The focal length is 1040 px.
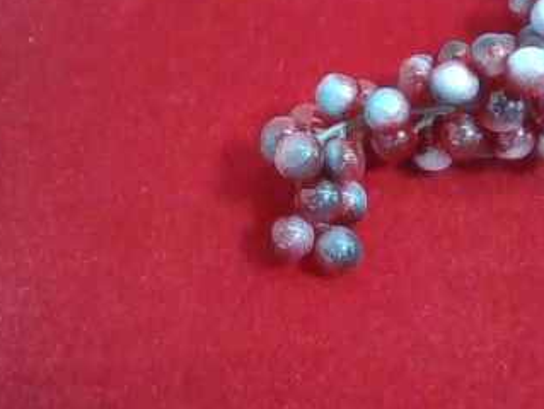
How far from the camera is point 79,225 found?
418 millimetres

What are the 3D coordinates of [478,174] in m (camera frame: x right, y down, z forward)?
(0.086, -0.012, 0.430)

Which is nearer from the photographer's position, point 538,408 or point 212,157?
point 538,408

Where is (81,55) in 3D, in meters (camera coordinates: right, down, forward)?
(-0.084, -0.066, 0.464)

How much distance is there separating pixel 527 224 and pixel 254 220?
111 mm

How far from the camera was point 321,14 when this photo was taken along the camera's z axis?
47.7 cm

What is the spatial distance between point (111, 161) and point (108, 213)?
25mm

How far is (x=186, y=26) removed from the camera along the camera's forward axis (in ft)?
1.551

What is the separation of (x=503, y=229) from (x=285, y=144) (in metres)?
0.098

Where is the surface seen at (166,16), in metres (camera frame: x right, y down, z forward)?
(-0.048, -0.086, 0.476)

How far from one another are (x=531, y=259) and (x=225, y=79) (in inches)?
6.02

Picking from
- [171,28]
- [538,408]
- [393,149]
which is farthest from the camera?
[171,28]

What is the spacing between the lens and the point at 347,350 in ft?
1.277

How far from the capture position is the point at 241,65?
461mm

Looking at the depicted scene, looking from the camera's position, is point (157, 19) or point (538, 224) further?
point (157, 19)

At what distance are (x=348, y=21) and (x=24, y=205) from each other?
0.166m

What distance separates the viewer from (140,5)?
1.573 feet

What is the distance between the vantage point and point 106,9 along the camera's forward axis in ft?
1.569

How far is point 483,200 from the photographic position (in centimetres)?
42.3

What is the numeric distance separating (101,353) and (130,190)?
7.1cm

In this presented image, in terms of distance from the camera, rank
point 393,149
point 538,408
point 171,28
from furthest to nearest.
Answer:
point 171,28 > point 393,149 > point 538,408

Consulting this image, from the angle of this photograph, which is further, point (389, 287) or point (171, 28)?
point (171, 28)

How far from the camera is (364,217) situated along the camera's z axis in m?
0.419
